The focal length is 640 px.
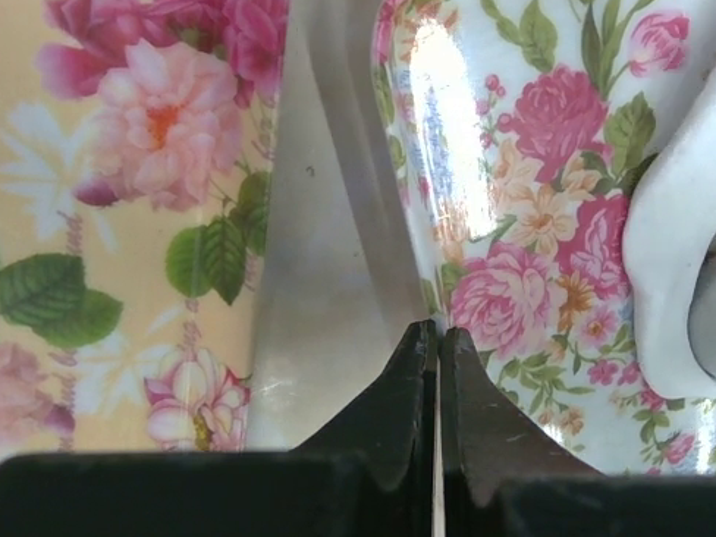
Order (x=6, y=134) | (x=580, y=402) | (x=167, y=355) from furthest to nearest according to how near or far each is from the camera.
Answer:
(x=580, y=402), (x=167, y=355), (x=6, y=134)

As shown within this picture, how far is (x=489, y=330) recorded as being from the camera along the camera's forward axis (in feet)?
0.539

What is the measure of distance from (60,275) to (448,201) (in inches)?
3.27

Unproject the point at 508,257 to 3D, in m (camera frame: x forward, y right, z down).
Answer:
(0.158, 0.039, -0.003)

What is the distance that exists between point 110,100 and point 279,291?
53 mm

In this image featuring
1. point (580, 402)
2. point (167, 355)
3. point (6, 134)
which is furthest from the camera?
point (580, 402)

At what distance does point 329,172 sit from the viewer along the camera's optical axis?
0.472 ft

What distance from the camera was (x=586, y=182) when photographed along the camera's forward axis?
0.514ft

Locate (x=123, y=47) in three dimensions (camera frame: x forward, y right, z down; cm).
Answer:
(12.2, -4.3, -4.1)

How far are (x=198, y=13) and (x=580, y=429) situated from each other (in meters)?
0.150

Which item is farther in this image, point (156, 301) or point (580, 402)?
point (580, 402)

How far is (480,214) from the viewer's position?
15.3 cm

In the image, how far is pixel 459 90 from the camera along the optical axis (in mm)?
142

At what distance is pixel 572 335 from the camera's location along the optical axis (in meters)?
0.172

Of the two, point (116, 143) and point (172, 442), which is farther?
point (172, 442)

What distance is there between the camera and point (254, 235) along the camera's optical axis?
12.7 centimetres

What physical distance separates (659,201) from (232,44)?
111mm

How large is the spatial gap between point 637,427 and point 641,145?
0.090m

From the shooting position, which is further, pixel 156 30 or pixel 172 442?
pixel 172 442

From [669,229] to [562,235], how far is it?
0.030m

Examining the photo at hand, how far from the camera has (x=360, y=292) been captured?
0.512 feet

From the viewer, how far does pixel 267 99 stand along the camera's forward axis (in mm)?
120

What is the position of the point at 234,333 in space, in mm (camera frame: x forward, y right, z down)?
(135, -25, 13)
